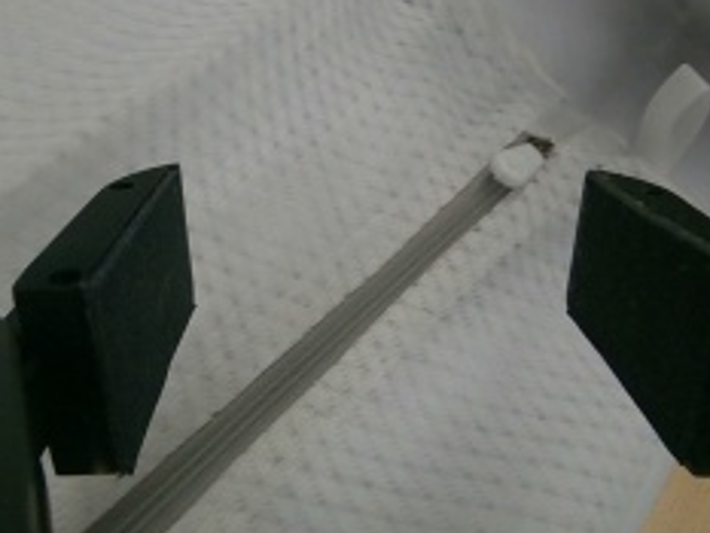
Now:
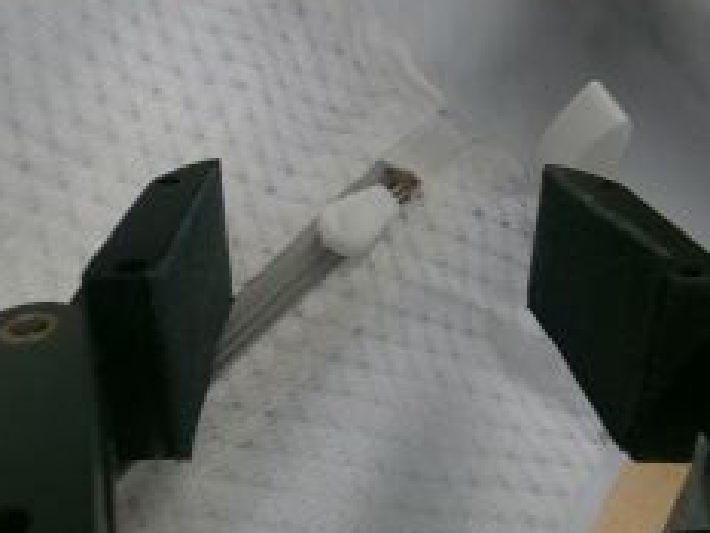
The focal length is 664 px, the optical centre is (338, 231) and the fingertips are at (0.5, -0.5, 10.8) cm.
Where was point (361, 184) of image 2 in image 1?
[514, 144]
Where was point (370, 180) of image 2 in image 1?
[520, 142]
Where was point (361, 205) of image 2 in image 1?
[518, 155]
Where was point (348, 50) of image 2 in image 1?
[495, 57]
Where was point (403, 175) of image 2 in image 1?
[541, 141]
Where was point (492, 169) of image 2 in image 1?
[604, 139]
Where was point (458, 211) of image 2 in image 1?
[585, 166]
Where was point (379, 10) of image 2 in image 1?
[514, 30]
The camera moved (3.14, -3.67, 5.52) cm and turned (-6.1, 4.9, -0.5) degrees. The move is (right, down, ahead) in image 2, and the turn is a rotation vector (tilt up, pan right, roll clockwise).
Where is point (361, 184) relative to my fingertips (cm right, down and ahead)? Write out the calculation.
In image 1: (514, 144)
Lens distortion: small
Without the rotation = (514, 144) rotated by (6.1, -4.9, 0.5) degrees = (458, 74)
Disparity in y = 74 - 184 = -110 px
Pixels from centre = 74 - 231 = -157 px
Depth = (focal length * move down - pixels from centre * move ahead) / disparity = (664 * (-3.67) - (-157) * 5.52) / (-110) = (-2436.88 - (-866.64)) / (-110) = -1570.24 / (-110) = 14.3 cm
Right of the camera = (x - centre x) * depth / focal length = (361 - 338) * 14.3 / 664 = 0.5 cm
Down from the camera = (y - centre y) * depth / focal length = (184 - 231) * 14.3 / 664 = -1.0 cm
Offset = (right, down, depth) - fingertips = (0.5, -1.0, 14.3) - (0.5, -0.5, 10.8) = (0.0, -0.5, 3.5) cm
Would closing now pinch that exact spot? no
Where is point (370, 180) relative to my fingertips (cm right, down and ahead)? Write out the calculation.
In image 1: (520, 142)
Lens distortion: small
Without the rotation = (520, 142) rotated by (6.1, -4.9, 0.5) degrees = (464, 73)
Disparity in y = 73 - 180 = -107 px
Pixels from centre = 73 - 231 = -158 px
Depth = (focal length * move down - pixels from centre * move ahead) / disparity = (664 * (-3.67) - (-158) * 5.52) / (-107) = (-2436.88 - (-872.16)) / (-107) = -1564.72 / (-107) = 14.6 cm
Right of the camera = (x - centre x) * depth / focal length = (370 - 338) * 14.6 / 664 = 0.7 cm
Down from the camera = (y - centre y) * depth / focal length = (180 - 231) * 14.6 / 664 = -1.1 cm
Offset = (right, down, depth) - fingertips = (0.7, -1.1, 14.6) - (0.5, -0.5, 10.8) = (0.2, -0.6, 3.8) cm
Would closing now pinch that exact spot? no
